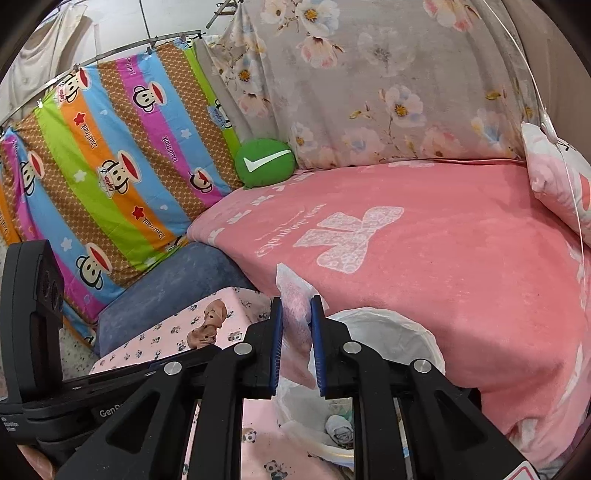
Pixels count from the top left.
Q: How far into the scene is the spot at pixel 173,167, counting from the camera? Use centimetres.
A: around 98.9 centimetres
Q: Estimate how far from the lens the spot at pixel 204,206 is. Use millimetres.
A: around 1186 millimetres
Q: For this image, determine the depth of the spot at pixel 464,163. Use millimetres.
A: around 635 millimetres
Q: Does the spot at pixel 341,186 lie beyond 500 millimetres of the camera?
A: yes
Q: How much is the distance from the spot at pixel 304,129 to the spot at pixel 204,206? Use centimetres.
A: around 67.5 centimetres
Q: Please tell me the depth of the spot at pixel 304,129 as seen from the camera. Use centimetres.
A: around 104.8 centimetres
